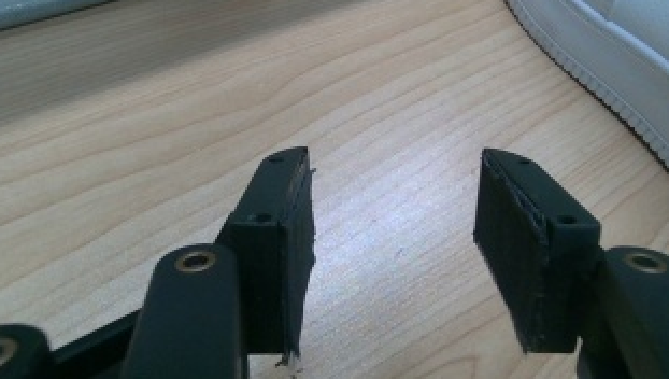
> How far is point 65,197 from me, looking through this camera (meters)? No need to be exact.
0.16
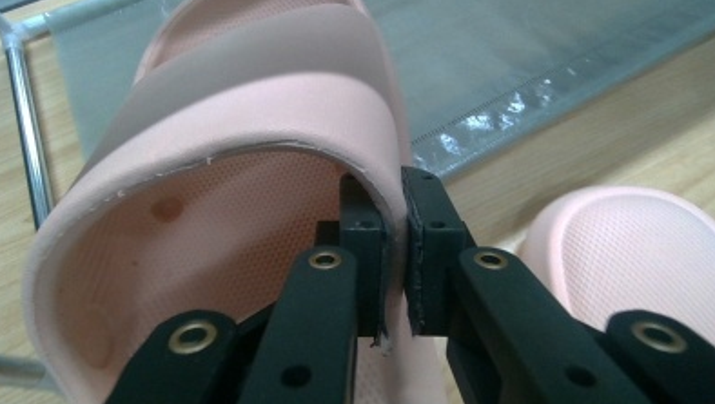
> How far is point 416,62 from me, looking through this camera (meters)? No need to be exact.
0.25
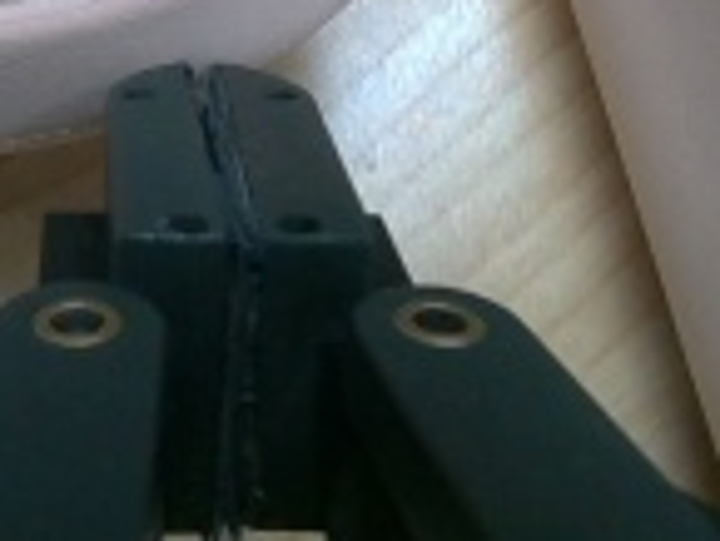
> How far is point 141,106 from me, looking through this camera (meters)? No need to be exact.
0.10
